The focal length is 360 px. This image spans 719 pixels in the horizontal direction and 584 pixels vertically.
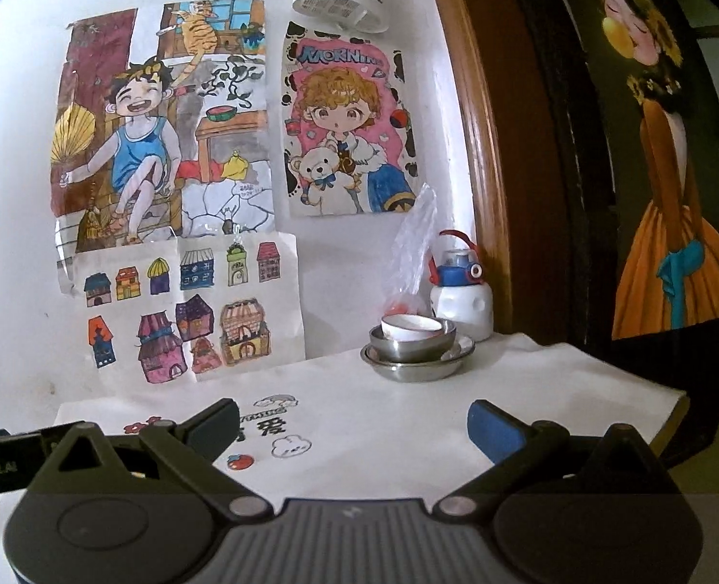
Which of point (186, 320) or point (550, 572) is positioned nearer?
point (550, 572)

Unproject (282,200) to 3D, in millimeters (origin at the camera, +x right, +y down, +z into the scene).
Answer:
(-128, -154, 571)

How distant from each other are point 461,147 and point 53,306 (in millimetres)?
799

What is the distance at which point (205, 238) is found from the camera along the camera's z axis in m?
0.522

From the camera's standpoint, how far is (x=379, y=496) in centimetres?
24.9

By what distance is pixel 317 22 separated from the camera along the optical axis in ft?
1.811

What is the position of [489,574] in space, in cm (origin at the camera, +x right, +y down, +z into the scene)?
(1.8, 3.8, 3.5)

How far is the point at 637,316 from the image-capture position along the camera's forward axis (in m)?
0.716

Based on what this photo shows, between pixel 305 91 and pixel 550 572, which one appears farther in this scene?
pixel 305 91

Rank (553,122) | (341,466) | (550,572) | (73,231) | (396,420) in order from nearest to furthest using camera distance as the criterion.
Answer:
(550,572)
(341,466)
(396,420)
(73,231)
(553,122)

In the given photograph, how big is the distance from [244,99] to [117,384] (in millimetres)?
517

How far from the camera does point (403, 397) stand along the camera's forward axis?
1.395ft

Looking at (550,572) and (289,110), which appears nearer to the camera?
(550,572)

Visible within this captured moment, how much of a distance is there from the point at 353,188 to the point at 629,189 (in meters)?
0.678

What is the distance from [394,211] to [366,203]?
6.0 centimetres

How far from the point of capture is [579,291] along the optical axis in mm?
707

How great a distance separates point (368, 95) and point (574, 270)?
577mm

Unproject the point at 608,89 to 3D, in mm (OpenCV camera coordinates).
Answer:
(625, -523, 626)

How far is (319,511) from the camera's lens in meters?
0.051

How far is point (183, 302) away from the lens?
511 millimetres

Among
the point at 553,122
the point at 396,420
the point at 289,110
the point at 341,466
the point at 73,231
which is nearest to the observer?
the point at 341,466

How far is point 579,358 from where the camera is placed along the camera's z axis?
0.445 meters

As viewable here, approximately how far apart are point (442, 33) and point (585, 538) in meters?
0.847
